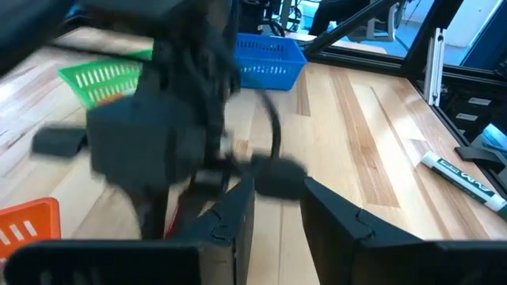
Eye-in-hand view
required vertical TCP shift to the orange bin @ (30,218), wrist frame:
Down: 4.9 cm
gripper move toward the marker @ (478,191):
Right: 24.9 cm / down: 9.6 cm / forward: 16.4 cm
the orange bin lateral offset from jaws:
Left: 16.0 cm
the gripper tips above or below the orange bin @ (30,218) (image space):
Above
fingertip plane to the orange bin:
4.6 cm
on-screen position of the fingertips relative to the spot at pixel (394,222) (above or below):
Above
